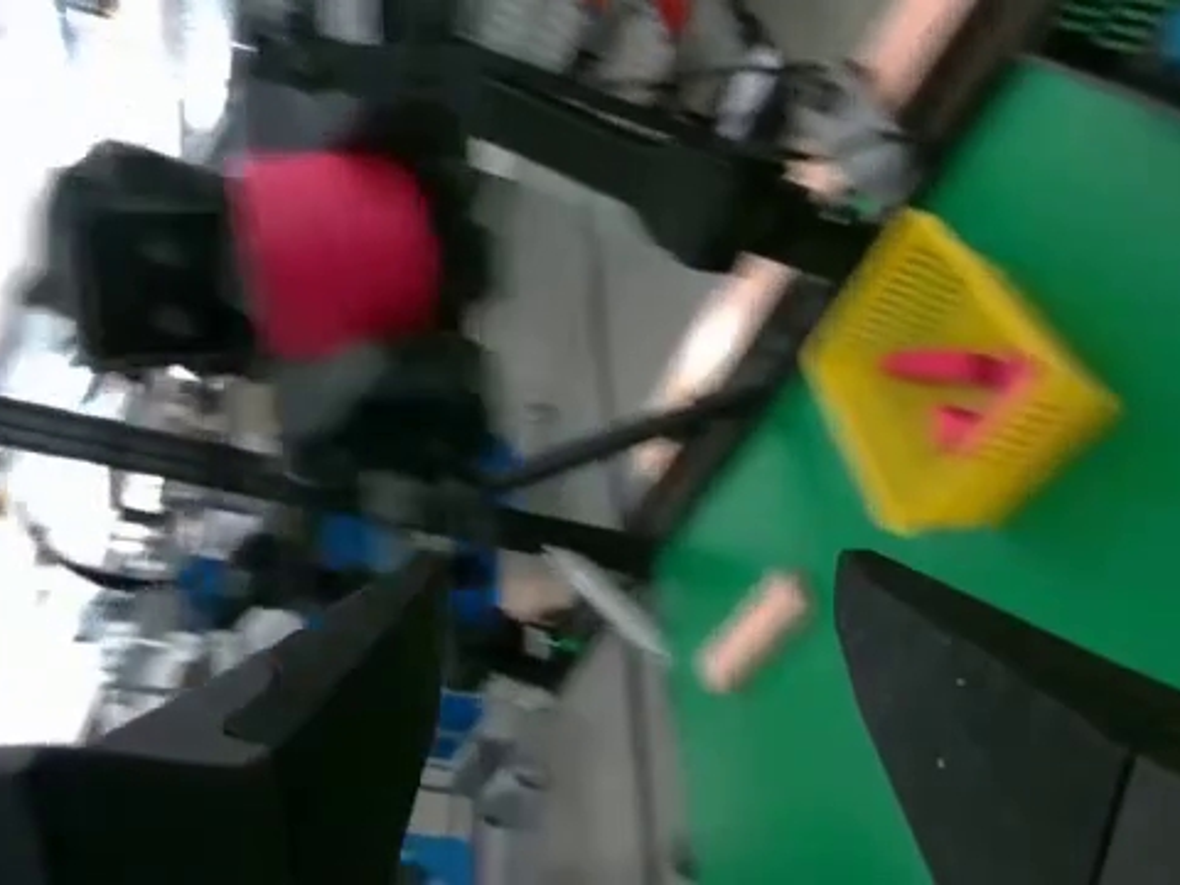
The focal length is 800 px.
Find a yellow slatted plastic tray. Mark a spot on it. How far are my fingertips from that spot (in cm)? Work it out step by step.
Where the fingertips would meet: at (639, 584), depth ~ 10.9 cm
Yellow slatted plastic tray: at (928, 296), depth ~ 46.7 cm
Ahead = object depth - fingertip depth = 46.7 - 10.9 = 35.8 cm
Right of the fingertips ~ 20.5 cm
Down from the fingertips ~ -10.8 cm
Total distance = sqrt(ahead**2 + right**2 + down**2) = sqrt(35.8**2 + 20.5**2 + (-10.8)**2) = 42.6 cm
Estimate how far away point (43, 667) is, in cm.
296.7
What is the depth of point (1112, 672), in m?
0.070
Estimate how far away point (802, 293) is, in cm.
61.8
